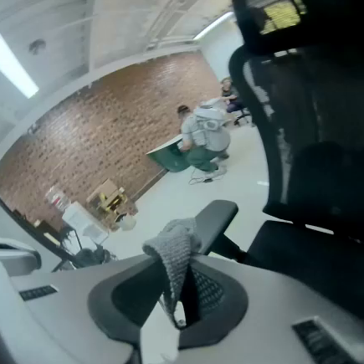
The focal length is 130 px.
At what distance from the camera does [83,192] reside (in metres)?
1.974

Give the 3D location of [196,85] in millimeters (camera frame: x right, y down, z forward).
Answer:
(463, -2859, 3293)

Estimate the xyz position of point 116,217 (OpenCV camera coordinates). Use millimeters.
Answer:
(-1121, 606, 1914)

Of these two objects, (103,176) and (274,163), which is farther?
(103,176)

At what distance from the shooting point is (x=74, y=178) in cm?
187.9

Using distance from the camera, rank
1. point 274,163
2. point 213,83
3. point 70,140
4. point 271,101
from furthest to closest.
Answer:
point 213,83, point 70,140, point 274,163, point 271,101

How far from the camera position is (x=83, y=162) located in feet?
6.412

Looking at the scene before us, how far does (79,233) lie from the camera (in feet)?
4.146

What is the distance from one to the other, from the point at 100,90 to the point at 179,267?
3181 mm

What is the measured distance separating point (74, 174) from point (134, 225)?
1.497 metres

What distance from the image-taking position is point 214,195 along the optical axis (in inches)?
63.09

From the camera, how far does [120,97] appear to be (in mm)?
2221

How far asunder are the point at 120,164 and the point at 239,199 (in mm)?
2170

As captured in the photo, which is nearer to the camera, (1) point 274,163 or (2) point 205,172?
(1) point 274,163

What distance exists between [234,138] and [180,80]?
7.139ft

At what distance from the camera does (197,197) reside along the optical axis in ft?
5.639

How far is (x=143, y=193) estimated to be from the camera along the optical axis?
102.78 inches
